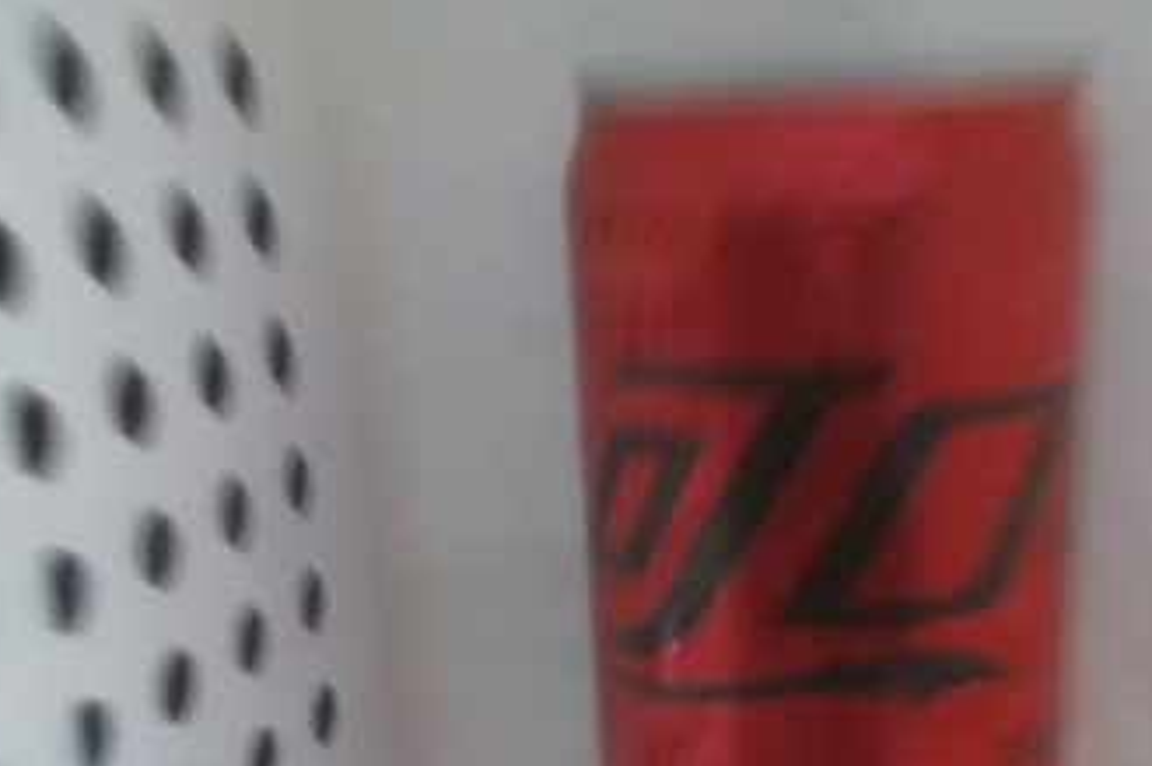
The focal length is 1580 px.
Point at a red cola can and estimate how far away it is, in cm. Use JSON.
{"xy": [828, 222], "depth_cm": 17.3}
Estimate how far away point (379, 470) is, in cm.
22.8
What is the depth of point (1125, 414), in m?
0.21
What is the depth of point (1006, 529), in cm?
19.0
